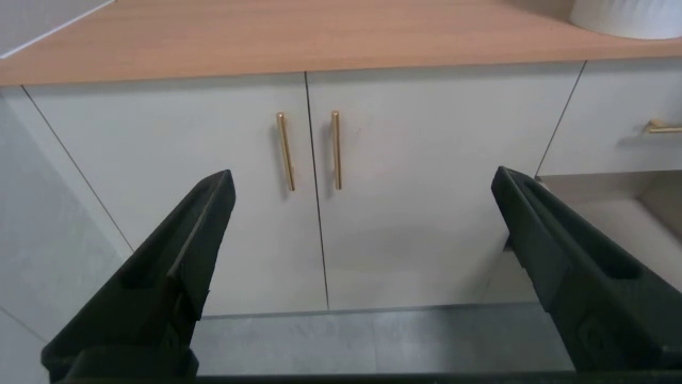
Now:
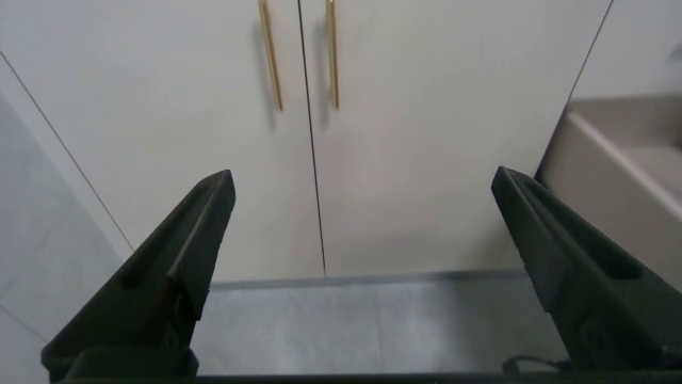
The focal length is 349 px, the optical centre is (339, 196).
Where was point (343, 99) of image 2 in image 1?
[345, 178]
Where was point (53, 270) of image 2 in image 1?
hidden
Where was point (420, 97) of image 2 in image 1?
[410, 175]
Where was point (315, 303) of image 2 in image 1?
[319, 329]
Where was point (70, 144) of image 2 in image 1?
[114, 213]
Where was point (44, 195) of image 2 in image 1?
[92, 256]
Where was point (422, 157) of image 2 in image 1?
[413, 218]
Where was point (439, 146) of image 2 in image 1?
[427, 210]
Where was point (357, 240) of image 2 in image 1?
[357, 280]
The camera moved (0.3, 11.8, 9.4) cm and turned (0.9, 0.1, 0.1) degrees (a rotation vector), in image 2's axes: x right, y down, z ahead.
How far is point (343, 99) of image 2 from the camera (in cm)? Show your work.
In image 1: (345, 178)
Lens distortion: small
Without the rotation = (345, 178) rotated by (-0.9, -0.1, -0.1) degrees = (344, 183)
Shift in y = 183 - 99 = 84 px
Pixels from centre = 183 - 196 = -13 px
Depth = (focal length · move down - pixels from centre · move ahead) / shift = (349 · 11.8 - (-13) · 9.4) / 84 = (4118.2 - (-122.2)) / 84 = 4240.4 / 84 = 50.5 cm
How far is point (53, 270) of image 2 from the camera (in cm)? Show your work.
In image 1: hidden, so can't triangulate
Depth ≈ 52.7 cm
